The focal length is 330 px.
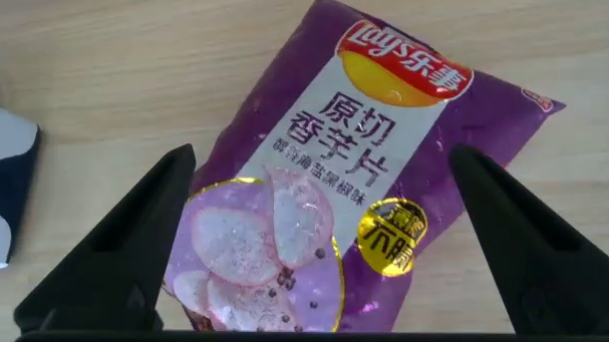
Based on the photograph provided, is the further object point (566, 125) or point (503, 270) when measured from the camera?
point (566, 125)

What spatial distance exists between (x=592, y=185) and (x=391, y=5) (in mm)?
200

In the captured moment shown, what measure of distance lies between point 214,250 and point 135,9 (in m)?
0.254

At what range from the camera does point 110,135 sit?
9.85 inches

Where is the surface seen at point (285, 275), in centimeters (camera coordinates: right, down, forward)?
(-0.9, 4.9, 15.3)

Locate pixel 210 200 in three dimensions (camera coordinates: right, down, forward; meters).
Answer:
(-0.048, 0.015, 0.166)

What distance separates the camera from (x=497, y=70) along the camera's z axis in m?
0.244

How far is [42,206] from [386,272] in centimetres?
24.4

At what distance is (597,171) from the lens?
0.219 meters

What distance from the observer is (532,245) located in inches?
3.07

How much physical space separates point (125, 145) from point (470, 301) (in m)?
0.261

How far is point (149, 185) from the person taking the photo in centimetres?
9.6

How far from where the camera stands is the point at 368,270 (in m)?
0.149

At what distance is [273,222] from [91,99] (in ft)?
0.679

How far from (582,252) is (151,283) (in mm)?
105

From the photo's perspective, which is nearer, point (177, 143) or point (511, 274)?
point (511, 274)

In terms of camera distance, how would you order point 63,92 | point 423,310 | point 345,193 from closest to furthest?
point 345,193 < point 423,310 < point 63,92

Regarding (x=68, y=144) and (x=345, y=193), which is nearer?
(x=345, y=193)

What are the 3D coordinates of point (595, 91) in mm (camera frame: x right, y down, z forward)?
(205, -56, 232)

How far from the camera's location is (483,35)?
0.831 feet

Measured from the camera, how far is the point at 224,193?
0.544ft

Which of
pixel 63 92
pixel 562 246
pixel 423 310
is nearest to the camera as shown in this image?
pixel 562 246

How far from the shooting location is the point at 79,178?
9.43 inches
